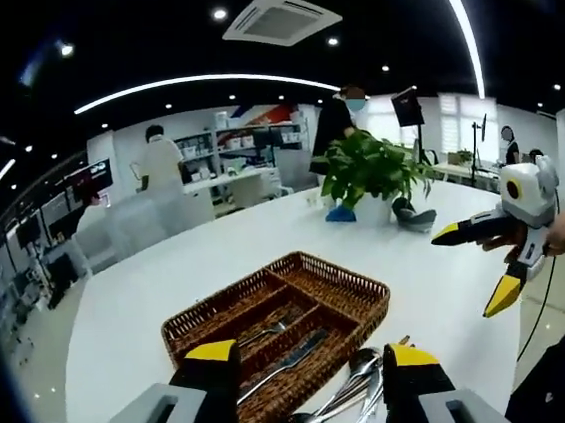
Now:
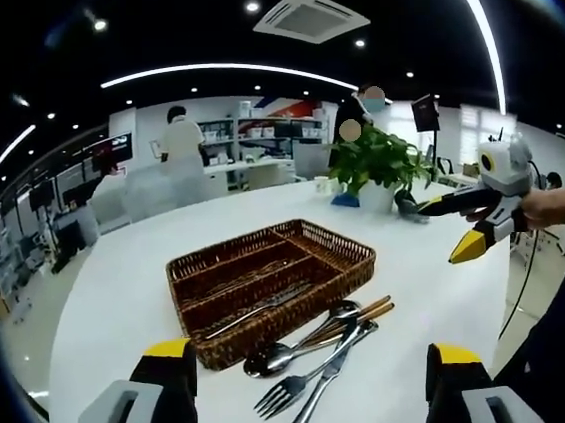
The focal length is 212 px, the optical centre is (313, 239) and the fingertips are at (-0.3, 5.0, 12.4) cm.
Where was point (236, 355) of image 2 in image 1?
out of view
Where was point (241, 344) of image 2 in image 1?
[265, 421]
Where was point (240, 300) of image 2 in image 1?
[251, 366]
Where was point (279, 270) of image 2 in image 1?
[288, 327]
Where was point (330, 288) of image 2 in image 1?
[348, 344]
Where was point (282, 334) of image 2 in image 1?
[304, 399]
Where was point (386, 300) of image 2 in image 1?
[405, 341]
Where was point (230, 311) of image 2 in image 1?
[243, 378]
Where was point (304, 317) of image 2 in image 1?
[324, 378]
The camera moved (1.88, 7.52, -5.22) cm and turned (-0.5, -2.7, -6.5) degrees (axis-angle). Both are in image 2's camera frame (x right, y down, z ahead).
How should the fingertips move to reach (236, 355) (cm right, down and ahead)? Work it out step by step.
Same point in image 1: out of view, so can't triangulate
Depth by eye ≈ 23.1 cm
Right of the camera ≈ -9.9 cm
Down from the camera ≈ 14.9 cm
From the fingertips = (right, down, depth) - fingertips = (-9.9, 14.9, 23.1) - (-0.3, 5.0, 12.4) = (-9.6, 9.9, 10.7) cm
If I closed now, would that point be between the fingertips? no
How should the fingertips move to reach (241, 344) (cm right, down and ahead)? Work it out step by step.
Same point in image 1: (265, 421)
Lens distortion: too large to triangulate
Depth by eye ≈ 23.2 cm
Right of the camera ≈ -9.0 cm
Down from the camera ≈ 13.1 cm
From the fingertips = (right, down, depth) - fingertips = (-9.0, 13.1, 23.2) - (-0.3, 5.0, 12.4) = (-8.7, 8.1, 10.8) cm
If I closed now, would that point be between the fingertips? no
